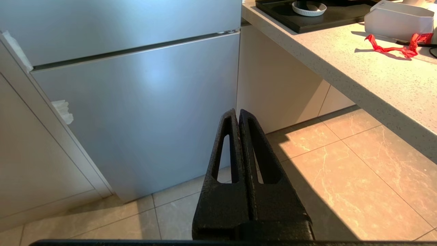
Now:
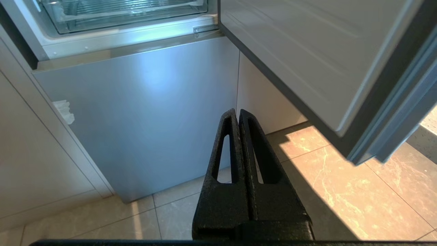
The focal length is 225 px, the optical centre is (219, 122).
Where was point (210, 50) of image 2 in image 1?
[210, 49]
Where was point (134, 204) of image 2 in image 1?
[134, 204]
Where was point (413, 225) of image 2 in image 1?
[413, 224]
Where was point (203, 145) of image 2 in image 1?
[203, 145]
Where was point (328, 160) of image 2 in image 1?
[327, 159]
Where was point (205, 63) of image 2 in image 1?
[204, 62]
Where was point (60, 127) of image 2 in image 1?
[59, 127]
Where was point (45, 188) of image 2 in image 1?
[44, 188]
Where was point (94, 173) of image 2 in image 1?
[94, 173]
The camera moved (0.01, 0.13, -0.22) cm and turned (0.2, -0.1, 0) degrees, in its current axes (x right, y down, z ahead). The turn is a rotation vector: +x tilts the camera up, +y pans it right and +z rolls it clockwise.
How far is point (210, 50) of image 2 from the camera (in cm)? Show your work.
Match in image 1: (210, 49)
Lens distortion: small
Without the rotation = (210, 49) rotated by (-0.2, 0.1, 0) degrees = (210, 50)
Parallax in x = 210 - 210 = 0 px, too small to triangulate
Estimated depth ≈ 74.7 cm
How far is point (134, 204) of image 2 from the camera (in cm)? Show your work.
Match in image 1: (134, 204)
Lens distortion: small
Without the rotation = (134, 204) rotated by (-0.2, 0.1, 0) degrees = (134, 205)
Parallax in y = 205 - 204 = 1 px, too small to triangulate
Estimated depth ≈ 115.0 cm
